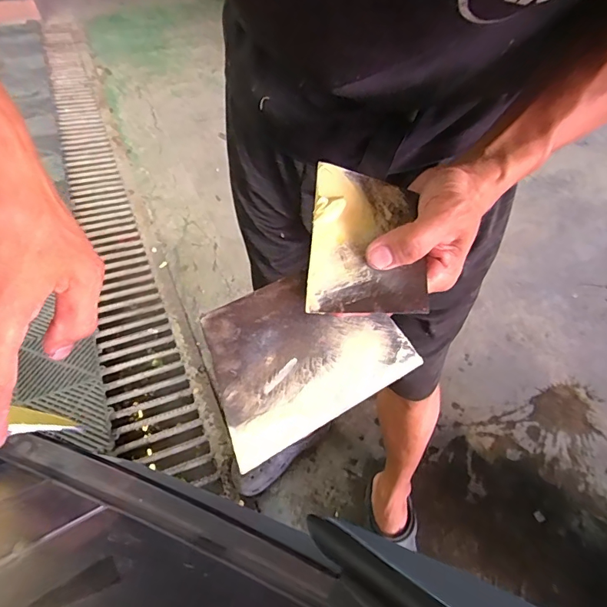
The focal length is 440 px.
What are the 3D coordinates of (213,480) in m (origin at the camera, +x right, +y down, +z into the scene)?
(-0.205, 0.406, 1.007)

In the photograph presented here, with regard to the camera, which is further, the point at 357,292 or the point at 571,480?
the point at 571,480

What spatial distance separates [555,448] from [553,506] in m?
0.136

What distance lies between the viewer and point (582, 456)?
106.5 centimetres

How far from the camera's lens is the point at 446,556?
2.933 feet

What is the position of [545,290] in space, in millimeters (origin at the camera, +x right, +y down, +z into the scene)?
(825, -43, 1497)

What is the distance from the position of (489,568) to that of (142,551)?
2.752 feet

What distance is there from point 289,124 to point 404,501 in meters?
0.750

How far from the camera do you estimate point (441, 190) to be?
30.0 centimetres

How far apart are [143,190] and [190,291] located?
0.588 meters

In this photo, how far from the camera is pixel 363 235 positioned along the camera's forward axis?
0.317 meters

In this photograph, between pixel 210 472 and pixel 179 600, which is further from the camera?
pixel 210 472

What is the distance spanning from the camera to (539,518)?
3.208ft

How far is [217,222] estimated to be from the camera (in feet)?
5.195

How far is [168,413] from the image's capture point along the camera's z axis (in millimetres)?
1136

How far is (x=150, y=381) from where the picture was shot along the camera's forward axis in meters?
1.229

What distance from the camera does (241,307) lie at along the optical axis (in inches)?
11.46

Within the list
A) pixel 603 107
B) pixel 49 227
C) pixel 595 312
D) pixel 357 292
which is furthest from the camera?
pixel 595 312

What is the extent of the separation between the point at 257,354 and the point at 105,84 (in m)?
2.709

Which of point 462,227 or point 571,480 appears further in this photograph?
point 571,480

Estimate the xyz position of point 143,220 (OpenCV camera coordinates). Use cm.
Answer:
(-59.7, -31.1, 164.0)

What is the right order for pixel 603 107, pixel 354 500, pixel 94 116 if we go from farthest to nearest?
pixel 94 116 > pixel 354 500 > pixel 603 107

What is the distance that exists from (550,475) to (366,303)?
1014 millimetres
